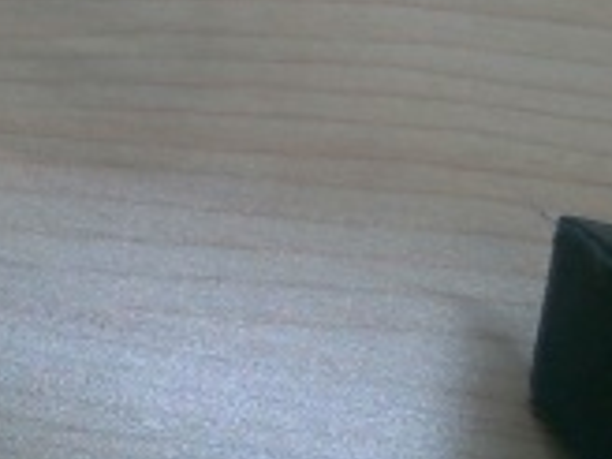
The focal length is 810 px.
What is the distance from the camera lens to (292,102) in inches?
4.99

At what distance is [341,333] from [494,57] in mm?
55

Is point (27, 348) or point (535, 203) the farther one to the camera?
point (535, 203)

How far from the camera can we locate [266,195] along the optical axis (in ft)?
0.388

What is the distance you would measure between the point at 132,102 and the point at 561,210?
65 mm

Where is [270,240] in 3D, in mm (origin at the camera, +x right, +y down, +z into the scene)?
(-5, 2, 115)

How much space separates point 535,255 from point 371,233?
0.023 m

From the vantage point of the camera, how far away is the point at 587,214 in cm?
12.6

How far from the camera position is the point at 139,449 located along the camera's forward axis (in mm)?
99

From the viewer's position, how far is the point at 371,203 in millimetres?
121

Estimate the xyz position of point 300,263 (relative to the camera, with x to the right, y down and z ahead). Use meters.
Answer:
(-0.001, 0.005, 0.115)

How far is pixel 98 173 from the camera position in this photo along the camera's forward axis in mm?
115

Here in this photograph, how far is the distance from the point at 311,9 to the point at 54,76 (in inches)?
1.73

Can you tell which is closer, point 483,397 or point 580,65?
point 483,397

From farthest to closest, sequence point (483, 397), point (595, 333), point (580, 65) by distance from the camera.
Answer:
point (580, 65)
point (483, 397)
point (595, 333)

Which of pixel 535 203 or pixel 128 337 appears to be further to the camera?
pixel 535 203

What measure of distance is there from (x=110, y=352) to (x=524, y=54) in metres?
0.082

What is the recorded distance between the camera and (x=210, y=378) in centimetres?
10.5

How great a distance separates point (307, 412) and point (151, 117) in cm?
4.9

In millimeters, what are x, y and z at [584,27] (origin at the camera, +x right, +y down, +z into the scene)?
(44, -33, 143)

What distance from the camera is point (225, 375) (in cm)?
10.5

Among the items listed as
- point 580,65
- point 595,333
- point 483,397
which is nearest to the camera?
point 595,333

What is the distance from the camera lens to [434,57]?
0.135 m
